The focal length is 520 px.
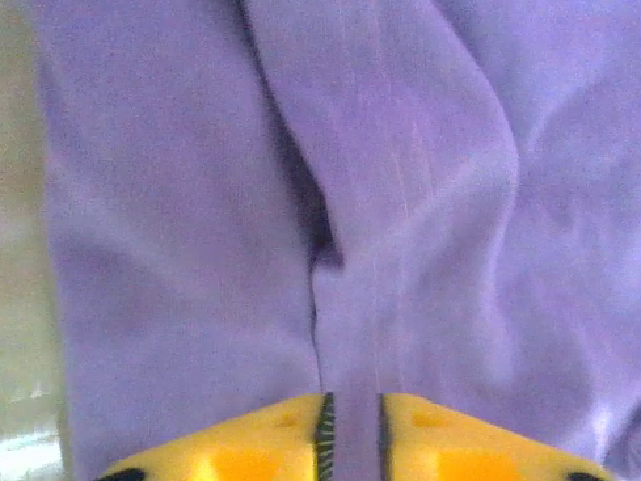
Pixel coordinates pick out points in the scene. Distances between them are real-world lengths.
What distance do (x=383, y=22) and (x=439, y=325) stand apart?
0.070 meters

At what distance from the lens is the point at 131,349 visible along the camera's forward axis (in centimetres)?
10.6

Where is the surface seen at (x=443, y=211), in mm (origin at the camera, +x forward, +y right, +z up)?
(109, 26, 6)

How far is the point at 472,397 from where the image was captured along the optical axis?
132 mm

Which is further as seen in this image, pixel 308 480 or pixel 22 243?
pixel 22 243

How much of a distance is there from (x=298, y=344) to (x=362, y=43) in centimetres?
6.4

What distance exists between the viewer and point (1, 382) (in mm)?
99

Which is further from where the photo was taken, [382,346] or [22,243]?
[382,346]

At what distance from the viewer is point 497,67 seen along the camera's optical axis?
111 millimetres

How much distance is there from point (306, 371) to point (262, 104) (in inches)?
2.33

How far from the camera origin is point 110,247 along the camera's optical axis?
96mm

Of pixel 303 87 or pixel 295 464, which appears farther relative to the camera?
pixel 303 87

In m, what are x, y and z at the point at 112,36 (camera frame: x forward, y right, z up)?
(0.085, -0.034, 0.034)

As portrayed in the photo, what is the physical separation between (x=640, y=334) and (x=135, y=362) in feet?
0.447

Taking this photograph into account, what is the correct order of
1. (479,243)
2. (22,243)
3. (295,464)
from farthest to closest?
1. (479,243)
2. (22,243)
3. (295,464)

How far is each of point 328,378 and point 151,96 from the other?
72mm

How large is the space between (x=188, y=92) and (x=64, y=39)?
20 mm

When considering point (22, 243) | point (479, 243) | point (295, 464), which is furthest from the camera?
point (479, 243)

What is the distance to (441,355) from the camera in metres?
0.127

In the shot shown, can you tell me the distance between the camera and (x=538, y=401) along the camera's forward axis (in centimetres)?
13.4

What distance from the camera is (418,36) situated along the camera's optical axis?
0.319 feet

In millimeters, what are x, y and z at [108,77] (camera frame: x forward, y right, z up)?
(87, -35, 27)

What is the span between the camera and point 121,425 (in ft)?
0.363
